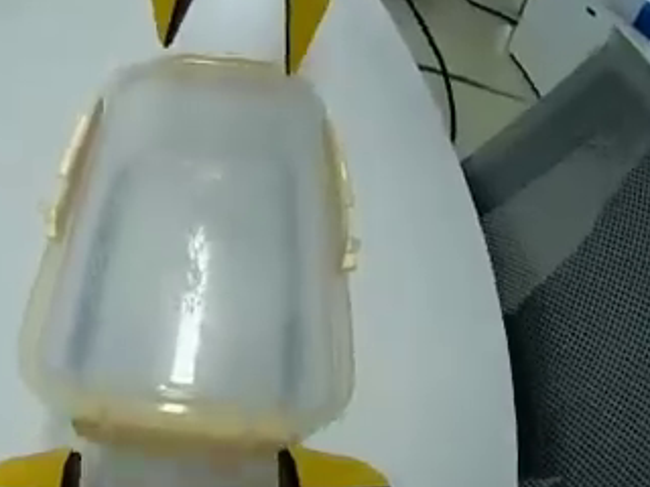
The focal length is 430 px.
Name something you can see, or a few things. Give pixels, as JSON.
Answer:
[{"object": "clear plastic container", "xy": [189, 250]}, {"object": "grey mesh chair", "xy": [618, 313]}]

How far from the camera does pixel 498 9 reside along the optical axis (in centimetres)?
335.8

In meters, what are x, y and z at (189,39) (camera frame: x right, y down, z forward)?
(-0.110, -0.184, 0.340)

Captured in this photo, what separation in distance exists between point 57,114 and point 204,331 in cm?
19.5

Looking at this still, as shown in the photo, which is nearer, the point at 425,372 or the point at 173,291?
the point at 173,291

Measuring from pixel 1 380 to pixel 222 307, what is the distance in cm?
11.5

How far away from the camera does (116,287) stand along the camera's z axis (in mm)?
188

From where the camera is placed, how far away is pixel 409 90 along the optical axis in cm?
38.3

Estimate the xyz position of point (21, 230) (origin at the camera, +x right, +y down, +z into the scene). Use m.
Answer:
(-0.166, -0.008, 0.195)

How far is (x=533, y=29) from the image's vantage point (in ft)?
8.56

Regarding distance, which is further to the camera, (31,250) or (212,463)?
(31,250)

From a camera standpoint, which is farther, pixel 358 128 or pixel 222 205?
pixel 358 128

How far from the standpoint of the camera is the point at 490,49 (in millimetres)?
2760

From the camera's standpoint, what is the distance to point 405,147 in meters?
0.33

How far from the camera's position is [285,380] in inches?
7.56

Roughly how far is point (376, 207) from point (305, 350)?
116 mm

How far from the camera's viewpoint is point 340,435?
0.633 ft

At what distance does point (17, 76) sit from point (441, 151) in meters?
0.35
